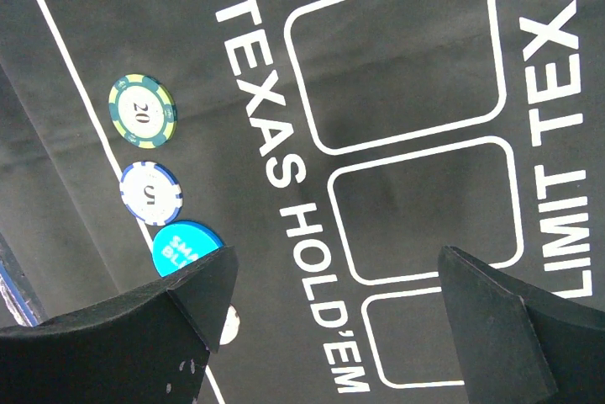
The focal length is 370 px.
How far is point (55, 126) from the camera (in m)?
0.216
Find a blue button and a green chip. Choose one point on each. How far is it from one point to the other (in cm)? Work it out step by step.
Blue button: pixel (186, 240), depth ≈ 22.1 cm
Green chip: pixel (141, 105), depth ≈ 19.8 cm
Gap across the image ≈ 7.7 cm
Depth gap = 22.1 - 19.8 = 2.3 cm
Distance = sqrt(gap across the image^2 + depth gap^2) = sqrt(7.7^2 + 2.3^2) = 8.0 cm
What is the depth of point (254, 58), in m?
0.181
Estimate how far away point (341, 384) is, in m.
0.244
